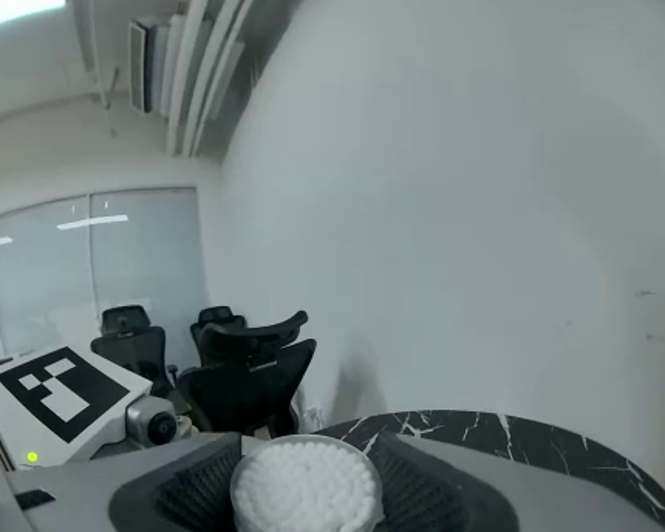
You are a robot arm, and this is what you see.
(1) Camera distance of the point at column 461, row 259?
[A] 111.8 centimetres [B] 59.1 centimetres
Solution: B
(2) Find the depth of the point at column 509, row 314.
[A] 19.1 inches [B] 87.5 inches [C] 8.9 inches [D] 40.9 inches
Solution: A
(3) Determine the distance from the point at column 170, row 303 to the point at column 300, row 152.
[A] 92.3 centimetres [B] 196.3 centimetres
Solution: B
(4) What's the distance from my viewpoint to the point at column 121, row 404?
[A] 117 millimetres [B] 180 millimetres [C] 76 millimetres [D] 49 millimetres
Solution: C
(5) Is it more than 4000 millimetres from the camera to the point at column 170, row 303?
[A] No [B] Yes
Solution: A
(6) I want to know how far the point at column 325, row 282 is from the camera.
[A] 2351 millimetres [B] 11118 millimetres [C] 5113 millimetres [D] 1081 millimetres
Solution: D
